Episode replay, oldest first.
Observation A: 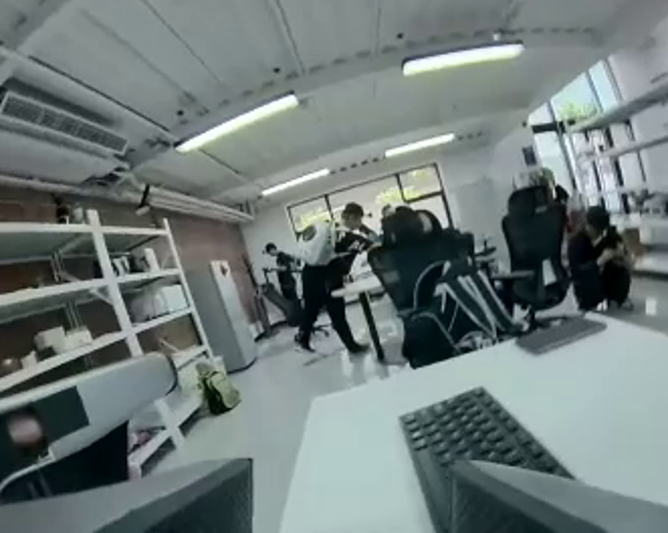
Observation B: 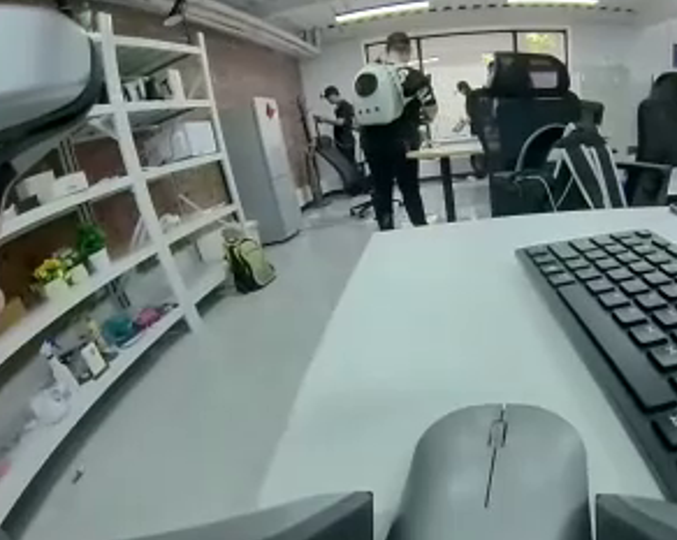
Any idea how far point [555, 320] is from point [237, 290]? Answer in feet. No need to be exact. 11
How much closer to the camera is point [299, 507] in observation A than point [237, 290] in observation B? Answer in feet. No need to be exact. 10
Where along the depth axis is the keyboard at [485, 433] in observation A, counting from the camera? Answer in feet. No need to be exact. 1
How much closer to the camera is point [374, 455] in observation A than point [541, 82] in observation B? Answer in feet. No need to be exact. 3
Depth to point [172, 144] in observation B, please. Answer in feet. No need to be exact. 9
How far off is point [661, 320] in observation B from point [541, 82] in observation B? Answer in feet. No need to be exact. 5
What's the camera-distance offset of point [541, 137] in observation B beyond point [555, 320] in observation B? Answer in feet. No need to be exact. 3
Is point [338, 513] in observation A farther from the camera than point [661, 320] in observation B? yes
